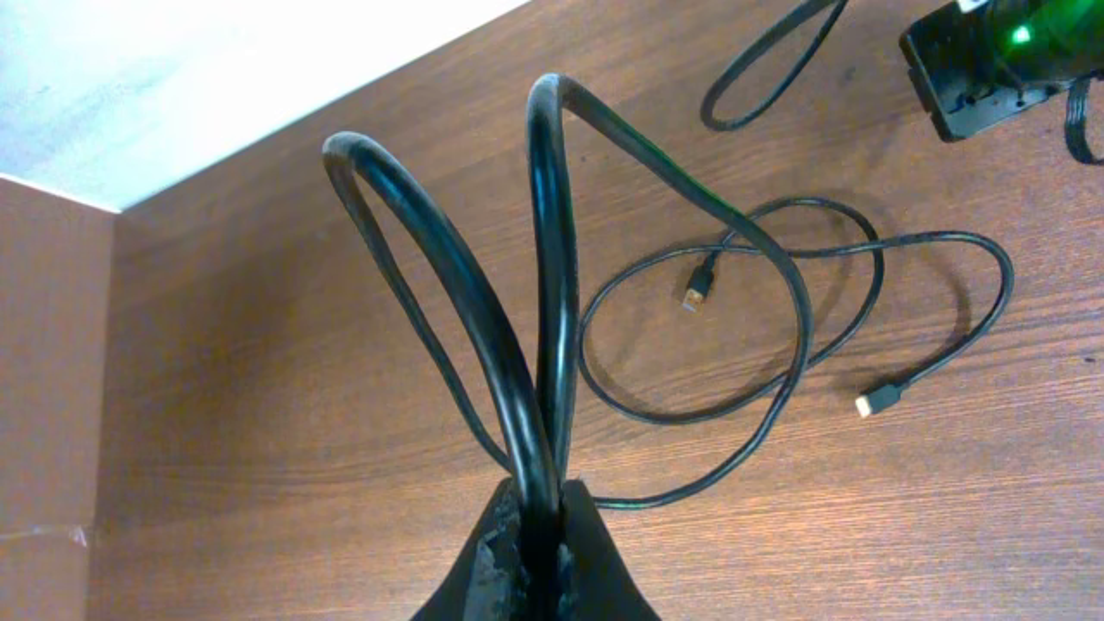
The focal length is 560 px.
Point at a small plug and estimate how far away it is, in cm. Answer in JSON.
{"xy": [880, 397], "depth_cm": 34.2}
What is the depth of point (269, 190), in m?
0.645
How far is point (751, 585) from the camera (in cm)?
36.2
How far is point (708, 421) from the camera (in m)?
0.393
